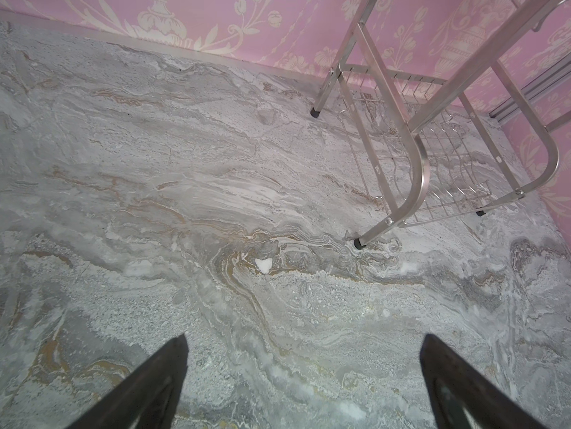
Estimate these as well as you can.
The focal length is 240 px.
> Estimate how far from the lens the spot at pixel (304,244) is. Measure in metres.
0.323 metres
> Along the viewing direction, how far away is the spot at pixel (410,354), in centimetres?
30.8 centimetres
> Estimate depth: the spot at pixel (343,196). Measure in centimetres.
37.3 centimetres
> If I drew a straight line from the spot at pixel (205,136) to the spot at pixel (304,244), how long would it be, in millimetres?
194 millimetres
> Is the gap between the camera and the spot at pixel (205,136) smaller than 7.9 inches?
no
